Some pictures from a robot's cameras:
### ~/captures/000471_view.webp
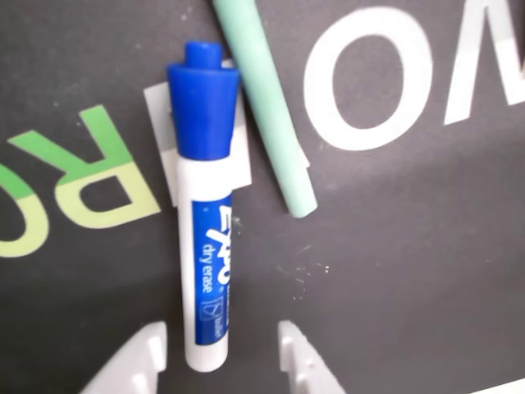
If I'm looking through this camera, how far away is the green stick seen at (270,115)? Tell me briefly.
8.0 centimetres, roughly.

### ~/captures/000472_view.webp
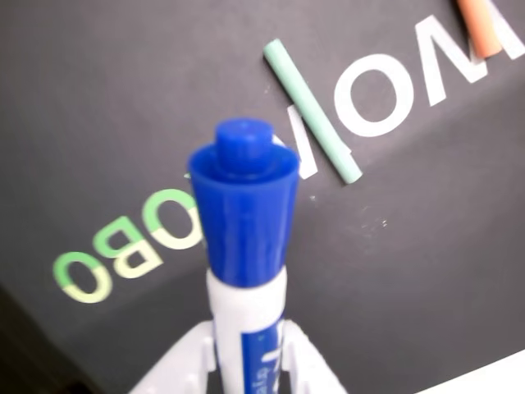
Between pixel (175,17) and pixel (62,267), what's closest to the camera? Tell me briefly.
Pixel (175,17), it seems.

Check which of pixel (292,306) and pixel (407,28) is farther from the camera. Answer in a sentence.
The more distant is pixel (292,306).

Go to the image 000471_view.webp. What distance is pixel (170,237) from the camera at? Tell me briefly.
10.8 centimetres, roughly.

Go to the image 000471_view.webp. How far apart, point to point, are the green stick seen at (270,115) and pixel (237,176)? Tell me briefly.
approx 2.6 centimetres

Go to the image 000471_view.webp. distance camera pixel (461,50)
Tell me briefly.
8.3 centimetres from the camera.

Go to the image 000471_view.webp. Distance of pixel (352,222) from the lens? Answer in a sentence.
That's 10.9 centimetres.

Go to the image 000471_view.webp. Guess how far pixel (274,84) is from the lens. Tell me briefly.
Approximately 7.7 centimetres.

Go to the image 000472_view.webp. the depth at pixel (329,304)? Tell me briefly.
Roughly 18.9 centimetres from the viewpoint.

